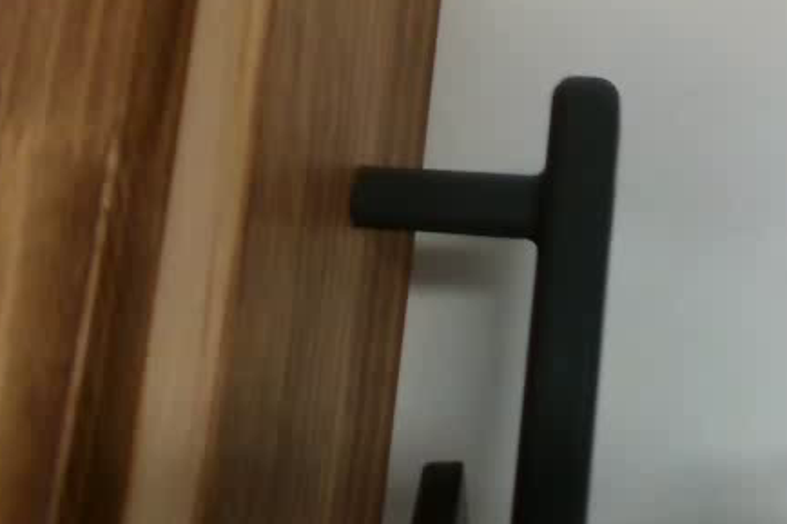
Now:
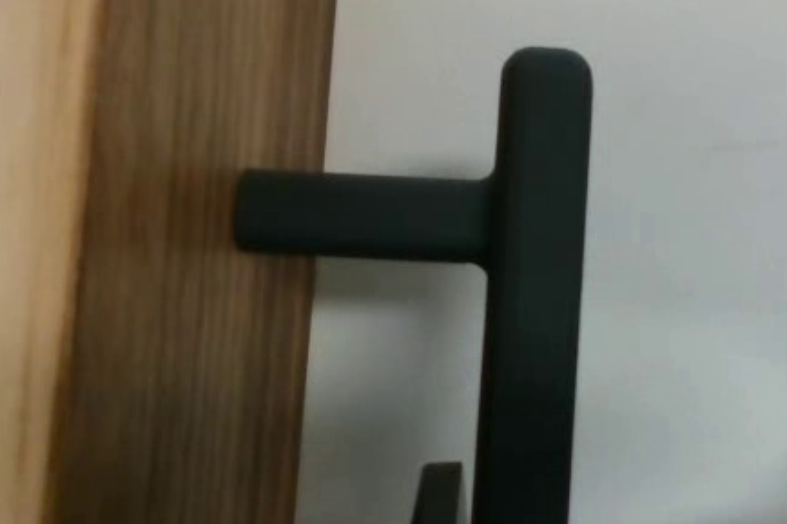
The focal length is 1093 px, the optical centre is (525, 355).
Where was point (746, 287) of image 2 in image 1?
out of view
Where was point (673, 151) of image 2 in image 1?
out of view
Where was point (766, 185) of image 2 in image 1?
out of view
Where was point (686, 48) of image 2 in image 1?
out of view
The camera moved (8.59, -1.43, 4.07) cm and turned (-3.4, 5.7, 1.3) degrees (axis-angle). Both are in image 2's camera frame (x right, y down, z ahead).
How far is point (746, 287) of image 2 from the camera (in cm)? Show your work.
Same point in image 1: out of view, so can't triangulate
Depth by eye ≈ 23.2 cm
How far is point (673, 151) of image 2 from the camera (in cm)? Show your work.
Same point in image 1: out of view, so can't triangulate
Depth by eye ≈ 23.7 cm
